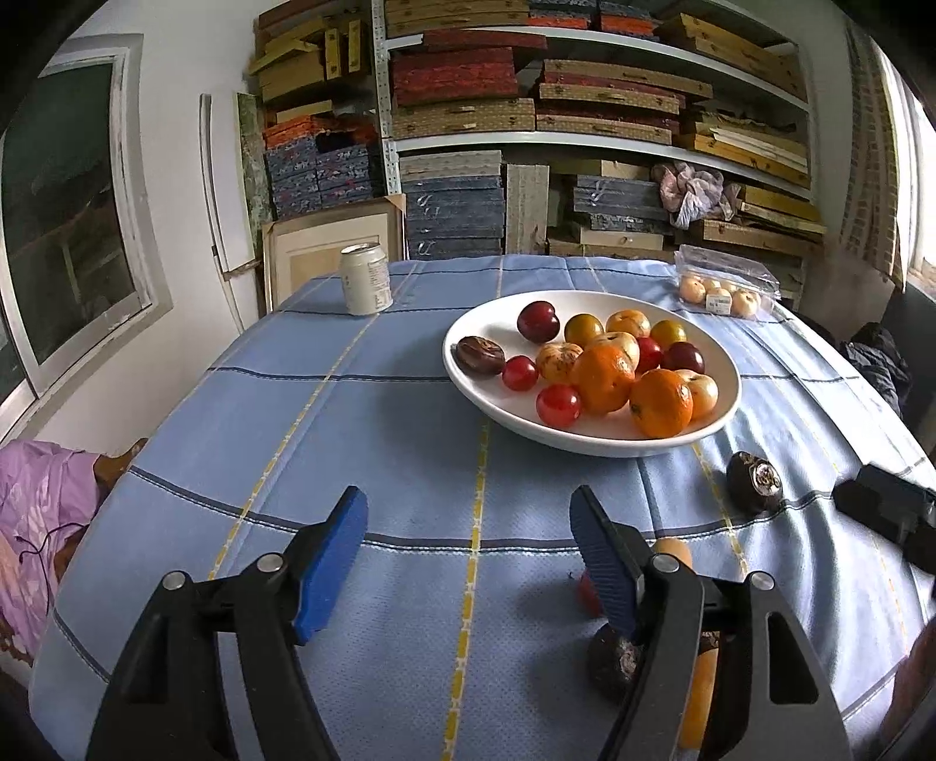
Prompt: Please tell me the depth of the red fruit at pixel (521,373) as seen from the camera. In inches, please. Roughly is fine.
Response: 11 inches

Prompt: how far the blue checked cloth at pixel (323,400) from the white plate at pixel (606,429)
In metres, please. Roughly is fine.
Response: 0.24 metres

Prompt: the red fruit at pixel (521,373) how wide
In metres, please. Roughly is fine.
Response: 0.03 metres

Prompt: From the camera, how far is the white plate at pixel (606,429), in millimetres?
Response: 239 millimetres

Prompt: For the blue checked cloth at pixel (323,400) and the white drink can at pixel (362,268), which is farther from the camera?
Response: the white drink can

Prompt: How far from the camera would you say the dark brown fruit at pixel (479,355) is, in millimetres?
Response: 281 millimetres

